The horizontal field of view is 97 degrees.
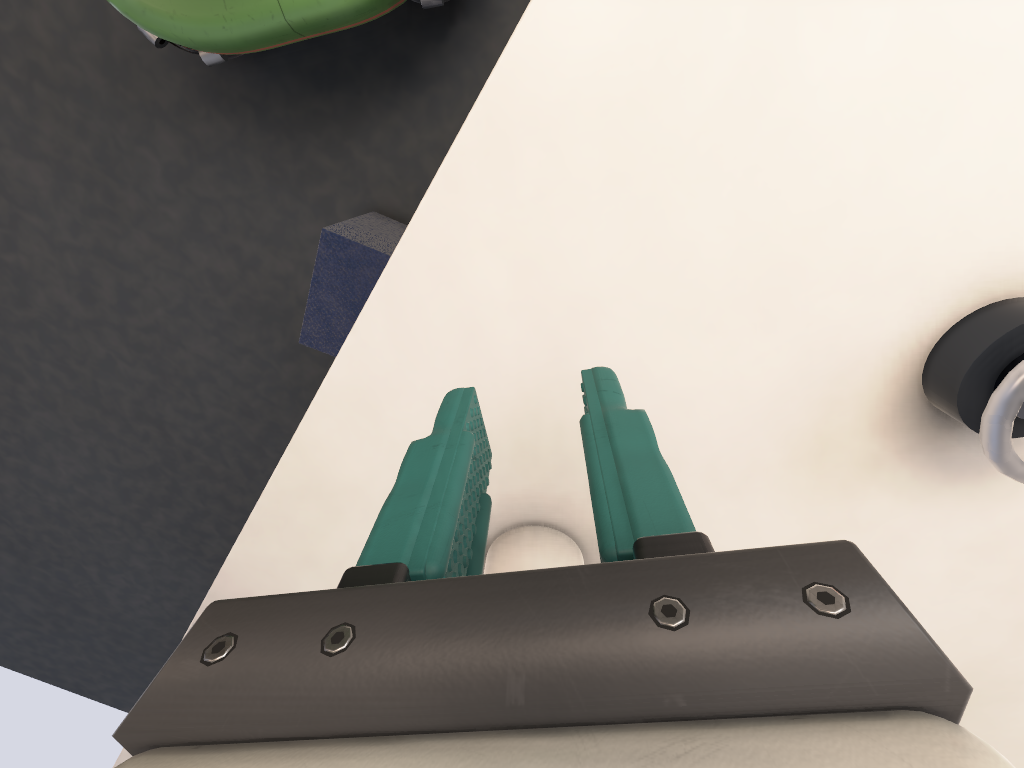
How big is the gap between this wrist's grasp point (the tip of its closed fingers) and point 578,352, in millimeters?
157

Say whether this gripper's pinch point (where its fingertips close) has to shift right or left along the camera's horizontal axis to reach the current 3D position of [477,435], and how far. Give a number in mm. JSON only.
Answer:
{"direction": "left", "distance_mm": 18}

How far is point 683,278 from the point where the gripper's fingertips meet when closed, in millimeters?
174

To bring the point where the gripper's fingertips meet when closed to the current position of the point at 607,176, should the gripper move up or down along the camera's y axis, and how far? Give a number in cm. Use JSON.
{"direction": "up", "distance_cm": 12.6}

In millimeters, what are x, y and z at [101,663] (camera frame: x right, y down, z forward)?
(-1608, 1095, 1785)

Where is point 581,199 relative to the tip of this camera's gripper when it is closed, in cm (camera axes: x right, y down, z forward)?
(3.2, -11.6, 10.7)

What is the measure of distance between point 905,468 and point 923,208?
184mm

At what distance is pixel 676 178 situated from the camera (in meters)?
0.253

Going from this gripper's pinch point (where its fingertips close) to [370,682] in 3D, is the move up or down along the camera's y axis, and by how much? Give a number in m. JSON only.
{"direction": "down", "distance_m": 0.026}

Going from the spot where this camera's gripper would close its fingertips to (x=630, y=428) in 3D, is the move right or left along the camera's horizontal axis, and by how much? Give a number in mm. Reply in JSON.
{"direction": "right", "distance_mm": 21}

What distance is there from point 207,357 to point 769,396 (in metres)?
1.272

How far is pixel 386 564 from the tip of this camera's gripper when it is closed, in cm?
8.0

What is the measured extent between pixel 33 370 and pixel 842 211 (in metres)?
1.728

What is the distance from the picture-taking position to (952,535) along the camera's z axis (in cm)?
35.4

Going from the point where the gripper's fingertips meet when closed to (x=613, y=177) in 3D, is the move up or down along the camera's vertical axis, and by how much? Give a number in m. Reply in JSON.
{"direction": "up", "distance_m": 0.126}

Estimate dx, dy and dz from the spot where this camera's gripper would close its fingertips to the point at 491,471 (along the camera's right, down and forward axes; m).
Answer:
(-0.023, 0.057, 0.197)

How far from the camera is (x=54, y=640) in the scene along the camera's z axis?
5.686ft

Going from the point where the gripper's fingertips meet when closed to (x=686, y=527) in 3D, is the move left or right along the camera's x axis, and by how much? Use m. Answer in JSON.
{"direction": "right", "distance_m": 0.023}

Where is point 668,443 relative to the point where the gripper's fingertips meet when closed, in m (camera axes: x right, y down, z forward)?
(0.106, 0.033, 0.177)

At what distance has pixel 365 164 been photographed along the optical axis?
3.072 feet
